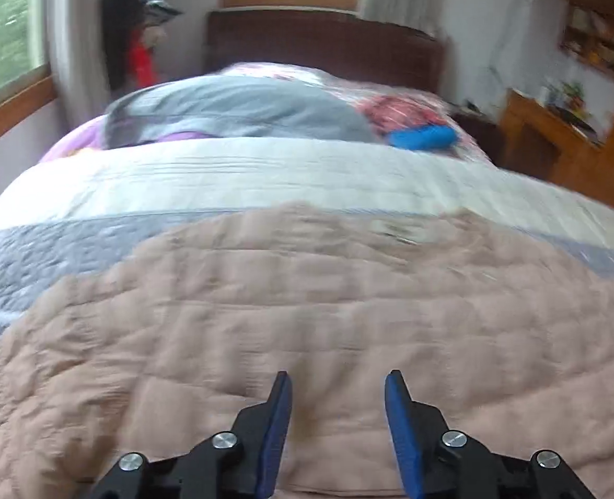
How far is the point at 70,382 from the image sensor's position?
150mm

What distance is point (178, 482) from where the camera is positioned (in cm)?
6.0

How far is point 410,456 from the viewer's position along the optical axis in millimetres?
68

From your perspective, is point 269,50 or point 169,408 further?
point 269,50

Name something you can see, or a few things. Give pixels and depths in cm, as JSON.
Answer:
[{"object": "pink quilted coat", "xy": [339, 308], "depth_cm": 22.0}, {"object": "grey pillow", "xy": [234, 107], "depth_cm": 69.2}, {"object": "bed", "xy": [76, 265], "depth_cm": 26.1}]

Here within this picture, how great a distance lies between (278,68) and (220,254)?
2.069 metres

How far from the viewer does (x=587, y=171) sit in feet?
4.605

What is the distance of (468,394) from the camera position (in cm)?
17.3

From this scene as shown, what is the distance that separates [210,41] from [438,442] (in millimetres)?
2596

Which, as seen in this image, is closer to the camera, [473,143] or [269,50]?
[473,143]

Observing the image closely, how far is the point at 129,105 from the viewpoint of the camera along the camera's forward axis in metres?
0.689

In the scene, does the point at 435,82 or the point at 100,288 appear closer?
the point at 100,288

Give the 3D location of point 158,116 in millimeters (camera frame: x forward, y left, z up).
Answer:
(693, 371, 340)

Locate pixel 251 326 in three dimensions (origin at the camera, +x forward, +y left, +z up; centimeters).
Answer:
(20.3, 3.7, -5.0)

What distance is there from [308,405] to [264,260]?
11.6 centimetres

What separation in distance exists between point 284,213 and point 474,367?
201mm

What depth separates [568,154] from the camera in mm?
1573

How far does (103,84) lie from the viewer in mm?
1336
